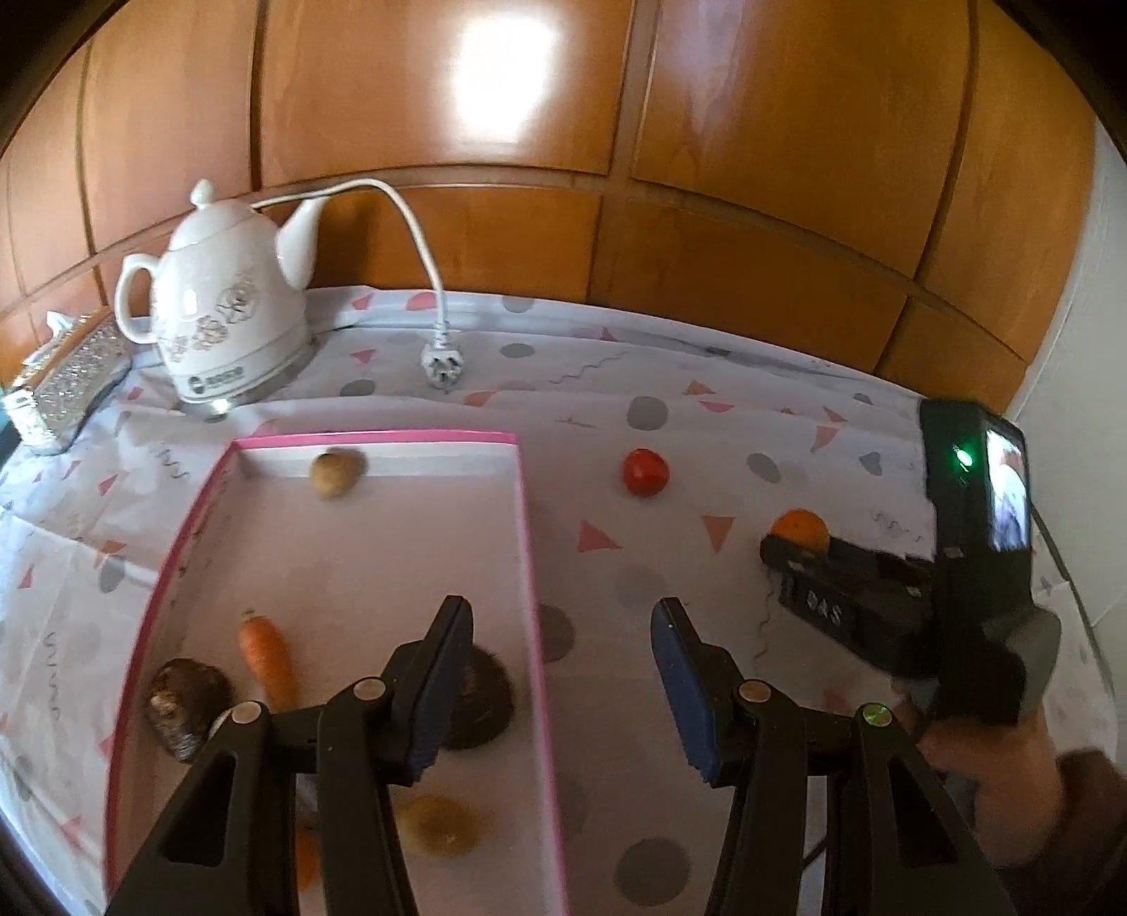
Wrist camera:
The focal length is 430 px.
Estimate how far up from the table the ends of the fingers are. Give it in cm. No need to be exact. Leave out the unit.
7
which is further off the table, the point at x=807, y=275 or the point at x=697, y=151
point at x=697, y=151
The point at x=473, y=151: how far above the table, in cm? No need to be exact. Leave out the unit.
17
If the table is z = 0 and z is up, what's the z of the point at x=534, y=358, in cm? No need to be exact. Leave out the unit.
0
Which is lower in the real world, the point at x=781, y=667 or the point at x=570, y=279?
point at x=781, y=667
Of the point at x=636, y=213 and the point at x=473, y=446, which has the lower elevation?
point at x=473, y=446
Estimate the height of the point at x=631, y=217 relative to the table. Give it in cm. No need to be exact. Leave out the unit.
12
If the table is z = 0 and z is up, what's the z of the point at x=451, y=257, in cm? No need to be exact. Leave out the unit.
6
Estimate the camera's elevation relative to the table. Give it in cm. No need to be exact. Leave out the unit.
18
